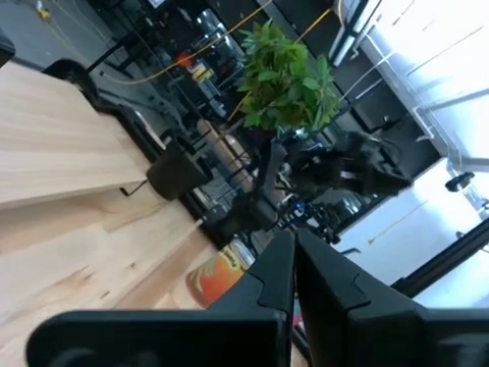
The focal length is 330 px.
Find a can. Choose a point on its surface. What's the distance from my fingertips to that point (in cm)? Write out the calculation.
Where the fingertips would meet: pixel (293, 244), depth: about 11.0 cm
Can: pixel (213, 278), depth: about 51.4 cm
Forward = object depth - fingertip depth = 51.4 - 11.0 = 40.4 cm
Right of the fingertips: about -8.7 cm
Down from the fingertips: about 12.4 cm
Distance = sqrt(forward^2 + right^2 + down^2) = sqrt(40.4^2 + (-8.7)^2 + 12.4^2) = 43.1 cm
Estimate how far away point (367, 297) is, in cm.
6.2
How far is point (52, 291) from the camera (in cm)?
30.2
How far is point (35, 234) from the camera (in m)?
0.328
